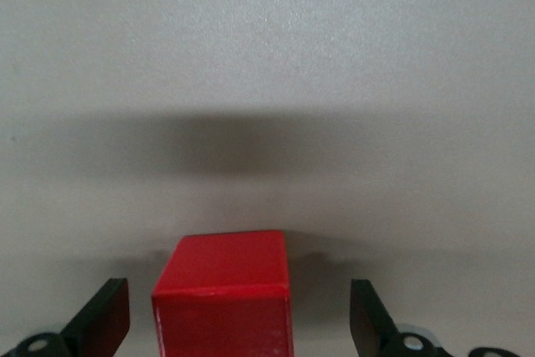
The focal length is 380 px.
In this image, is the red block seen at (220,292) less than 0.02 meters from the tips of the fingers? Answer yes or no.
No.
